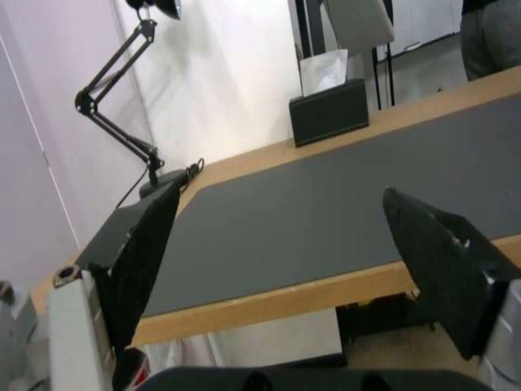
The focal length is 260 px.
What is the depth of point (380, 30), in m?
1.609
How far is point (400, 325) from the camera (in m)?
1.191
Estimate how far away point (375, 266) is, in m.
0.256
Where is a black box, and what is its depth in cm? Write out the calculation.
Location: (324, 114)
Endpoints: (292, 123), (366, 100)
Size in the image = sqrt((366 - 292)^2 + (123 - 100)^2) = 77 px
Actual size ≈ 18.9 cm
Distance from the camera = focal length * actual size / size in the image = 260 * 18.9 / 77 = 63.8 cm
